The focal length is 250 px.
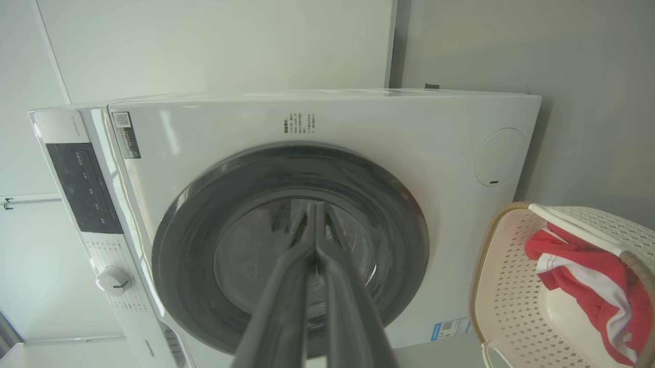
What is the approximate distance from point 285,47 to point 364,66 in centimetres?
30.6

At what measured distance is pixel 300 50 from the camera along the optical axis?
0.93 m

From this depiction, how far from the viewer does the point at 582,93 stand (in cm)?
39.4

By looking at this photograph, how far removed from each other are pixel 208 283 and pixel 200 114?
31.0 centimetres

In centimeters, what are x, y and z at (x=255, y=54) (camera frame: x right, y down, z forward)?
(-26.3, -54.6, 91.8)

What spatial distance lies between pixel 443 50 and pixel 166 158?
0.81 meters

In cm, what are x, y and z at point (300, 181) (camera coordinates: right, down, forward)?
(-4.5, -3.7, 42.3)

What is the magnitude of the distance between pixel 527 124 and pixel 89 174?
0.77 m

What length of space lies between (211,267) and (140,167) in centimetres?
20.9

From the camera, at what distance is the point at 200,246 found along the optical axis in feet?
1.46

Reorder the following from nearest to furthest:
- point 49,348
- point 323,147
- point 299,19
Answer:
point 323,147 → point 299,19 → point 49,348

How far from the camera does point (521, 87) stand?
50.8 centimetres

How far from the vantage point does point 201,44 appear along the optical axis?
2.917 ft

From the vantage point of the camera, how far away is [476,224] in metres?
0.52

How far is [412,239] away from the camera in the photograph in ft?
1.55

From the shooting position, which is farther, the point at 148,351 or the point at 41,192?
the point at 41,192

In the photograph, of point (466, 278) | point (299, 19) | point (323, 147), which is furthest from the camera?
point (299, 19)

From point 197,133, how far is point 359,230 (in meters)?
0.33

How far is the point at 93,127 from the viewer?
0.37m

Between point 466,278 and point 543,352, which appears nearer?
point 543,352

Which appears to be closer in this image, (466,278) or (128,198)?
(128,198)

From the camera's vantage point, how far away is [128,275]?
1.616 feet

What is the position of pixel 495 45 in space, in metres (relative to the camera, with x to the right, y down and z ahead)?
(0.388, -0.364, 0.568)
